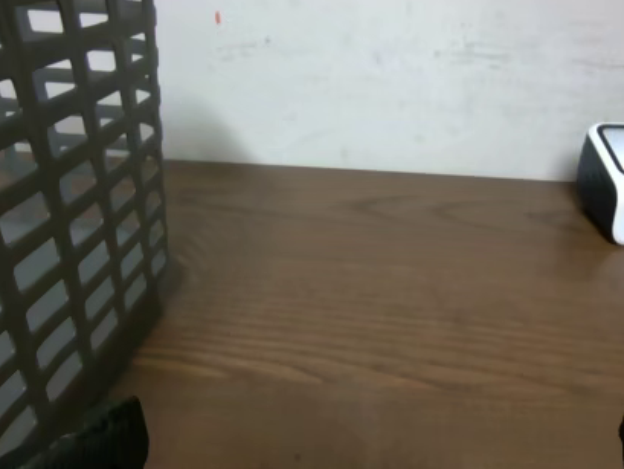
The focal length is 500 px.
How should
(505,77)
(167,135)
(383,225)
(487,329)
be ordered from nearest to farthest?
(487,329), (383,225), (505,77), (167,135)

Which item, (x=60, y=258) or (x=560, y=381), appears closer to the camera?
(x=60, y=258)

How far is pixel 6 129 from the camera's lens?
20.1cm

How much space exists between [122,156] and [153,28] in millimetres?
78

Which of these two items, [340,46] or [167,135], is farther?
[167,135]

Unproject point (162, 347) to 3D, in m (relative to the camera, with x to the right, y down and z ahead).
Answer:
(-0.101, 0.078, 0.356)

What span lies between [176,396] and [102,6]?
22.0cm

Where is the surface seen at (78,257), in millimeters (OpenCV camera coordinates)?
(-112, 12, 259)

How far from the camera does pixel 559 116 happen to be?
0.535 m

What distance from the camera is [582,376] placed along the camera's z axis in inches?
12.12

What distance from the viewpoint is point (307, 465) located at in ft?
0.880

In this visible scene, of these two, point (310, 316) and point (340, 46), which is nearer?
point (310, 316)

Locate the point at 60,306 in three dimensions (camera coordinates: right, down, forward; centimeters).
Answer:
(-12.2, 3.6, 26.1)

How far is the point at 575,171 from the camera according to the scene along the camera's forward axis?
56.2cm

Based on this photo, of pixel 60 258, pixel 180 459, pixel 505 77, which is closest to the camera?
pixel 60 258

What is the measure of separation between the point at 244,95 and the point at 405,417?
0.412m

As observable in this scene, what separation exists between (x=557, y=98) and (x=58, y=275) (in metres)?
0.509

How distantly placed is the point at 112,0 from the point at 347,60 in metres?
0.316

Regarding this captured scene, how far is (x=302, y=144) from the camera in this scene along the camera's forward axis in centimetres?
59.7

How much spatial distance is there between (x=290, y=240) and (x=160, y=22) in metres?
0.278

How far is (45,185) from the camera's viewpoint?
227 millimetres

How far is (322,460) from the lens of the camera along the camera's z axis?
270mm

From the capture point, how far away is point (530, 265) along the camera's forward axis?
42.1cm
